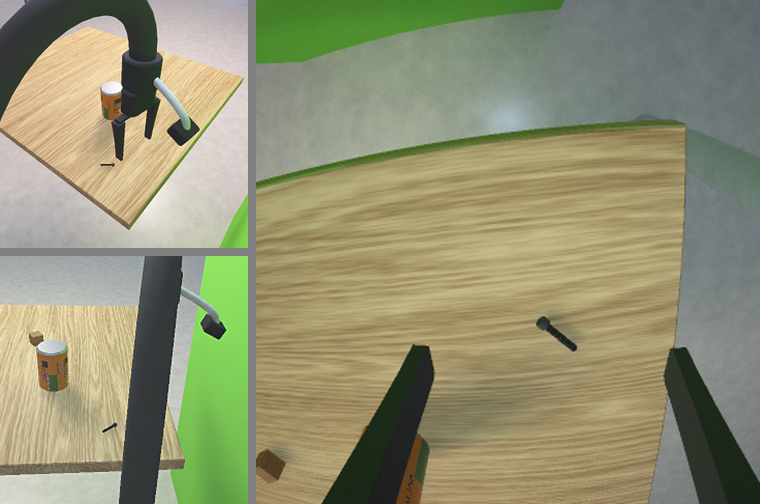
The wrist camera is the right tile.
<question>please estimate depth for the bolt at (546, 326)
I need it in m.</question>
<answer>Depth: 0.278 m.</answer>
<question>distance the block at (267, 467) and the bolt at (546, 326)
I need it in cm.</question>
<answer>The distance is about 42.8 cm.</answer>
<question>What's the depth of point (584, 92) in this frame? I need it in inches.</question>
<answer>Roughly 40.8 in.</answer>
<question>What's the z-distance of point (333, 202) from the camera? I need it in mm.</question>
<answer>253 mm.</answer>
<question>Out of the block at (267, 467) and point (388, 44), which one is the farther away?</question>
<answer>It's point (388, 44).</answer>
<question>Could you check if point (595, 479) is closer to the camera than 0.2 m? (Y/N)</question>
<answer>N.</answer>
